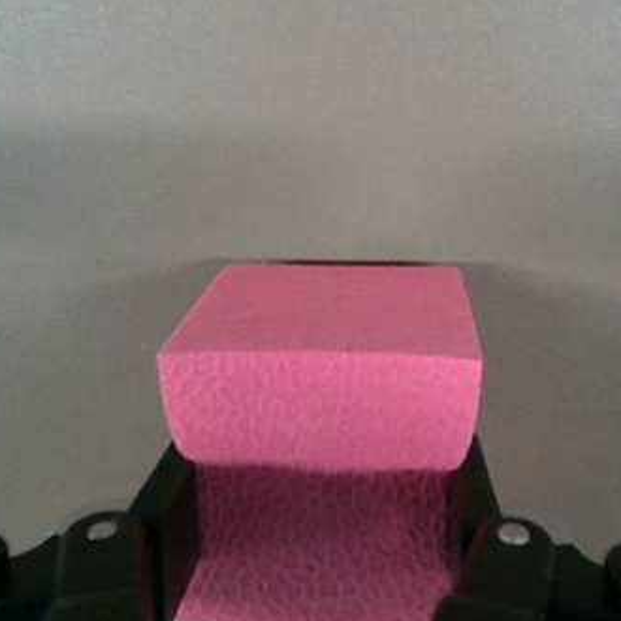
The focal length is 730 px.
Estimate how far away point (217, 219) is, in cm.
20.3
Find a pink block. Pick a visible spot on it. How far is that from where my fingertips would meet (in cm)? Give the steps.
Where the fingertips would meet: pixel (327, 490), depth ≈ 16.4 cm
Pink block: pixel (318, 367), depth ≈ 13.4 cm
Forward = object depth - fingertip depth = 13.4 - 16.4 = -3.0 cm
Right of the fingertips ≈ 0.0 cm
Down from the fingertips ≈ -3.4 cm
Total distance = sqrt(forward^2 + right^2 + down^2) = sqrt((-3.0)^2 + 0.0^2 + (-3.4)^2) = 4.5 cm
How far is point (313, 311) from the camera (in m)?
0.16
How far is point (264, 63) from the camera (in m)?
0.20
